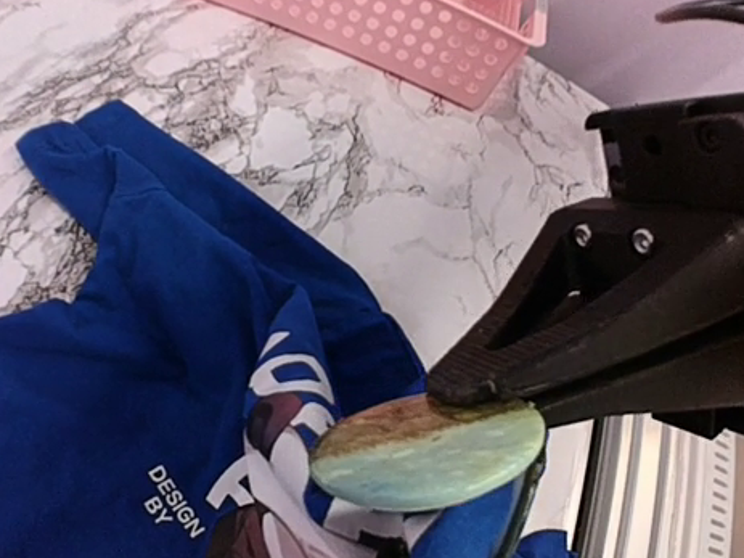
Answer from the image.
> Before I go further, how long is the pale green disc? Answer in centimetres. Round it.
around 4 cm
> Give me the depth of the pale green disc. Answer in centimetres. Round it.
around 10 cm
